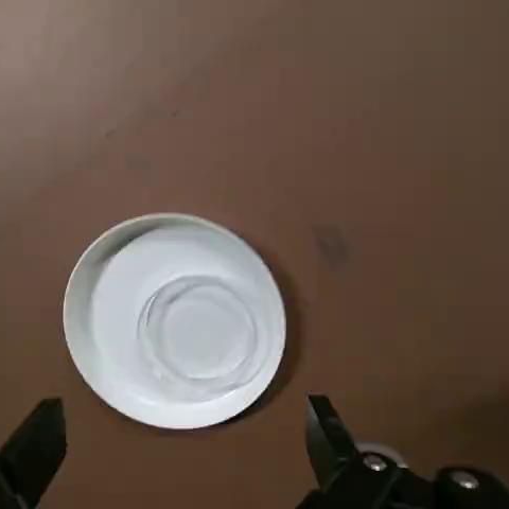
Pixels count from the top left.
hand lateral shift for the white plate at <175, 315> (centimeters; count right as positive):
-2.3
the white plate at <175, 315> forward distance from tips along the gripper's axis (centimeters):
19.2
